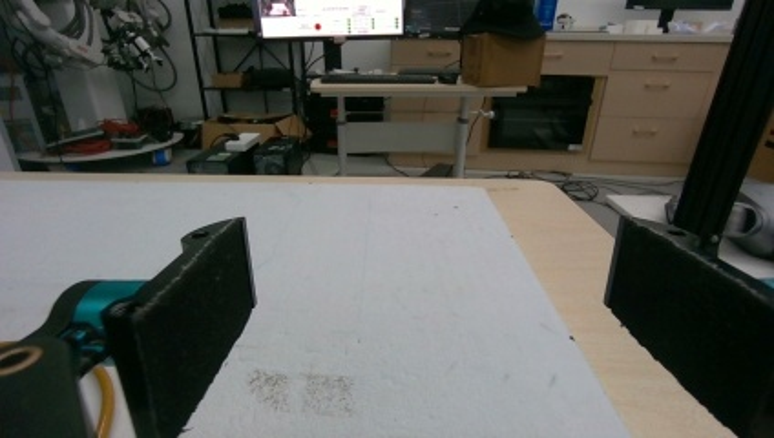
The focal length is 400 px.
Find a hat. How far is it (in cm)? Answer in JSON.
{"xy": [504, 17], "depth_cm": 138.7}
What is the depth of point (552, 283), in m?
0.318
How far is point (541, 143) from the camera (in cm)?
264.9
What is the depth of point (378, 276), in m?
0.287
